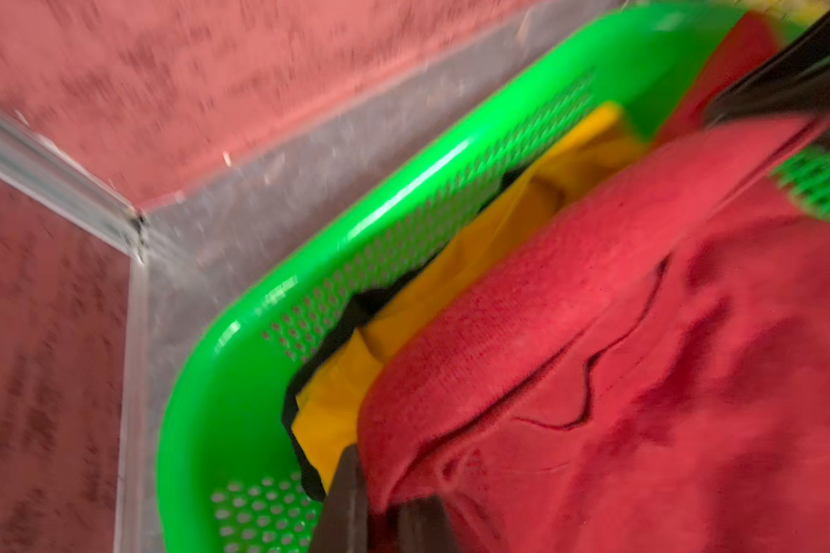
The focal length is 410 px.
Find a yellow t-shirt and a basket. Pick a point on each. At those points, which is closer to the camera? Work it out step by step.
Yellow t-shirt: at (597, 148), depth ~ 25.3 cm
Basket: at (238, 515), depth ~ 19.8 cm
Comparison: 19.8 < 25.3
Closer: basket
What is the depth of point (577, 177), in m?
0.24
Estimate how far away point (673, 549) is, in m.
0.17
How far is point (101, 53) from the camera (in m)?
0.36
